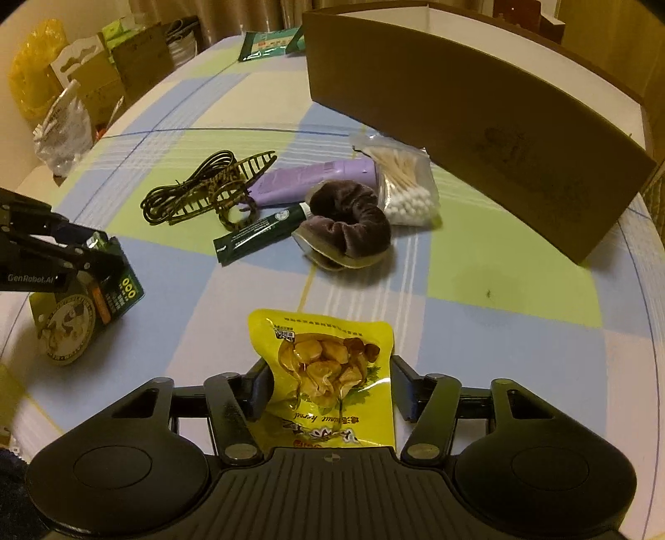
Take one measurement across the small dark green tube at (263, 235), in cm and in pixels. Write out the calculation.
Actual span ≈ 1.9 cm
Edges: (257, 220), (268, 244)
Span in the image = √((268 - 257)² + (244 - 220)²) = 26 px
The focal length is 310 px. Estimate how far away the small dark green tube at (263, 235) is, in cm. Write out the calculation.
Distance from the camera = focal length × actual span / span in the image = 310 × 1.9 / 26 = 22.7 cm
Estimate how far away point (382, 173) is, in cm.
21.3
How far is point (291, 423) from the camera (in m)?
0.121
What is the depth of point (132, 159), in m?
0.302
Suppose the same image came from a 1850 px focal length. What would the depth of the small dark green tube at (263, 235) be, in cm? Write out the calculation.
Distance from the camera = focal length × actual span / span in the image = 1850 × 1.9 / 26 = 135.2 cm
